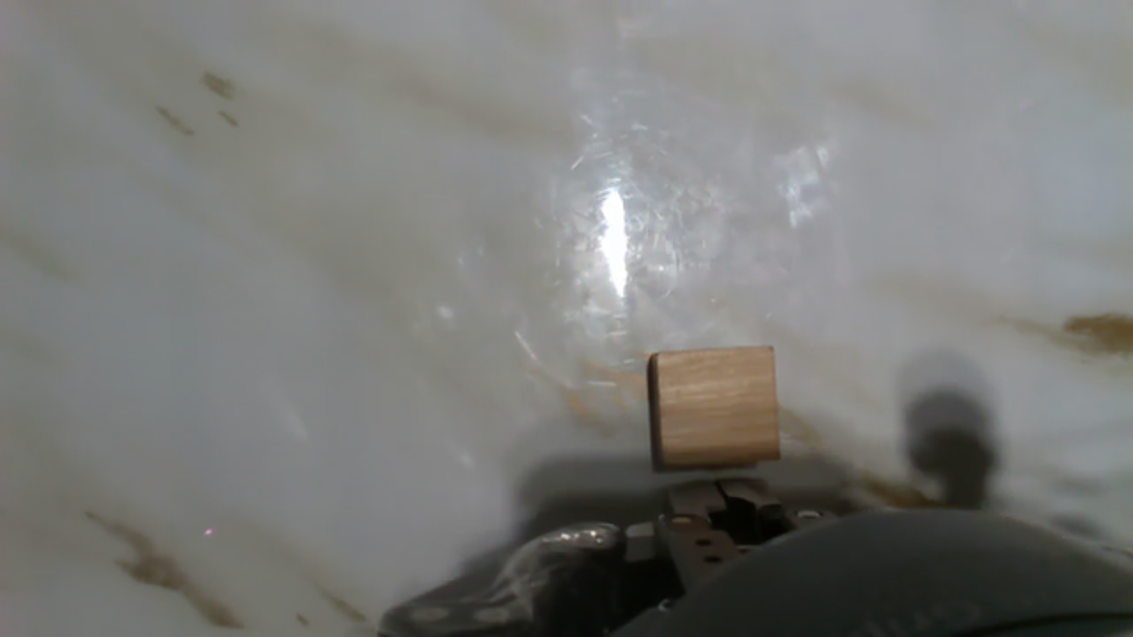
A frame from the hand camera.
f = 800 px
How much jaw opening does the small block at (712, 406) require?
Something like 3.3 centimeters.
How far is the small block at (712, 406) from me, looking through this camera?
It's about 20.5 centimeters away.
